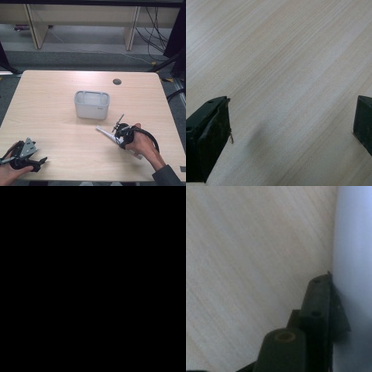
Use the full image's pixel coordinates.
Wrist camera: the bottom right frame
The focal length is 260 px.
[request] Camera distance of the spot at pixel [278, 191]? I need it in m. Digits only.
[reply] 0.107
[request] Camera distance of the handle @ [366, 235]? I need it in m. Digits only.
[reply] 0.077
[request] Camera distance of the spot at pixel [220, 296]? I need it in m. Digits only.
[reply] 0.119
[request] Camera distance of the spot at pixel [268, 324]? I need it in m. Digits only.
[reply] 0.118
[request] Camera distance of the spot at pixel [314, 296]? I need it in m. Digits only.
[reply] 0.081
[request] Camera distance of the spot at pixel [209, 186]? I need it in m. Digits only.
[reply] 0.111
